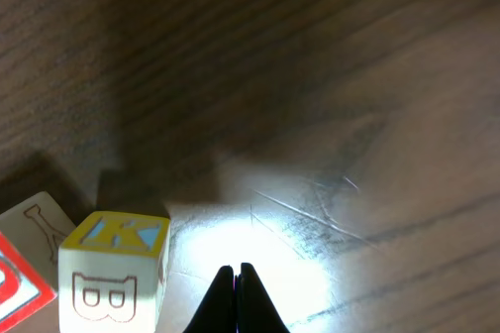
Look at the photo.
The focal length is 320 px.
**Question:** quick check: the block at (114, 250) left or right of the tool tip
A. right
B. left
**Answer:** B

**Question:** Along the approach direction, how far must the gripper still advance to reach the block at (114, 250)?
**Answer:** 0.006 m

